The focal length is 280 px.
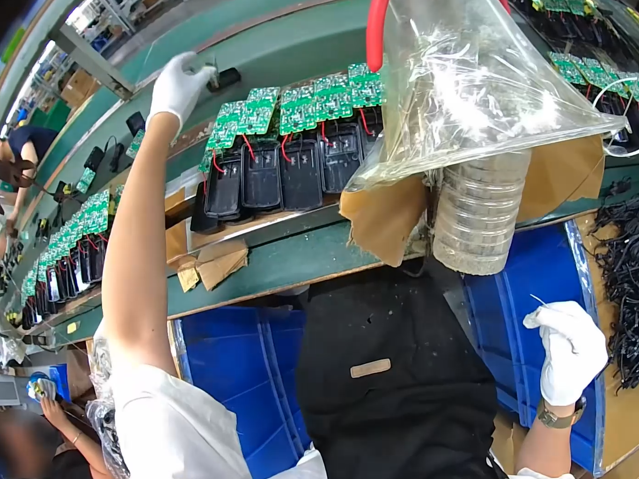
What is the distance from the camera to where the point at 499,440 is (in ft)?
1.984

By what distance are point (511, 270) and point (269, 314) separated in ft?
2.179

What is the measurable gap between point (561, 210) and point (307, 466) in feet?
1.594

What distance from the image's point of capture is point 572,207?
0.287 m

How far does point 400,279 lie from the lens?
495 millimetres

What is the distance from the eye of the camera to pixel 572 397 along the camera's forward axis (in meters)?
0.164

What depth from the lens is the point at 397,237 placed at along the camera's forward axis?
1.010 ft

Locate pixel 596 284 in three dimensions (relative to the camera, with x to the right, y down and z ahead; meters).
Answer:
(0.400, 0.057, 0.258)

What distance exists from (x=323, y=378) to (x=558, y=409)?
33.8 cm

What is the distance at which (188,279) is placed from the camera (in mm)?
395

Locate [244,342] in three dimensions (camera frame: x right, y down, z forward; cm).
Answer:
(-19.1, 24.0, 63.4)

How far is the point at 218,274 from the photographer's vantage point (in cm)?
38.2

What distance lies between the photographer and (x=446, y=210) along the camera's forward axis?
185 mm

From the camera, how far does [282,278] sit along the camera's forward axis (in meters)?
0.364

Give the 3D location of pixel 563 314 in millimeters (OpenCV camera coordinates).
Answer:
(214, 64, 173)
